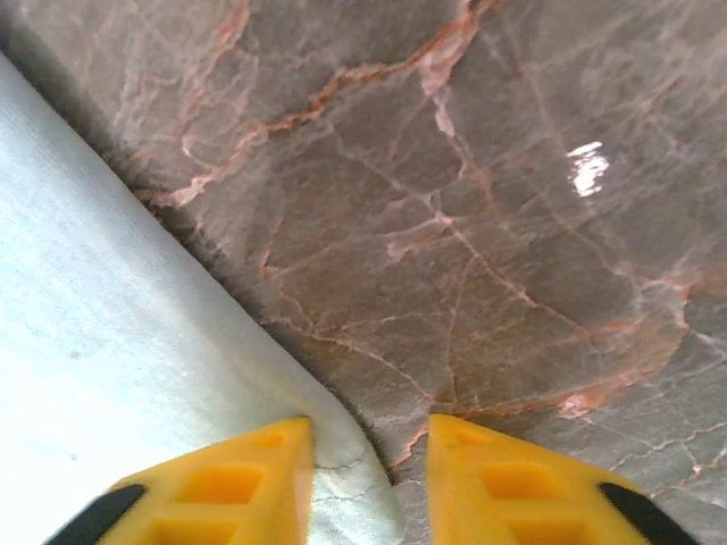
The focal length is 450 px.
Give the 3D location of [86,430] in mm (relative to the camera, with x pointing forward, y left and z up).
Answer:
(95, 61, -35)

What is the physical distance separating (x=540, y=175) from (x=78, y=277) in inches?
2.93

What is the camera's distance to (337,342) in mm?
81

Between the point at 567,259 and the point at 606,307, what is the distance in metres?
0.012

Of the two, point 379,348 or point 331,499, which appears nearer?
point 379,348

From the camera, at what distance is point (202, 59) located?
0.057 meters

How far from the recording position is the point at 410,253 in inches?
2.75

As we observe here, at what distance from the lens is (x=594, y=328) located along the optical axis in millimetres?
74

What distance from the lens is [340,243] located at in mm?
70

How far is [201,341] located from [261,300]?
13 millimetres

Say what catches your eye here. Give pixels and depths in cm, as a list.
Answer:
- counter [490,204]: 6.4 cm

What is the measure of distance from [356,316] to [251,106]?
3.7 cm

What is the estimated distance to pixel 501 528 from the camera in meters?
0.054

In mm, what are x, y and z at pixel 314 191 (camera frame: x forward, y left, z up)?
(66, 8, 11)

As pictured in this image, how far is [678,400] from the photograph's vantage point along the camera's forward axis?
0.081m

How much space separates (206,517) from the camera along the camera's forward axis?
0.057 metres

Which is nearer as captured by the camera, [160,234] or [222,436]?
[160,234]
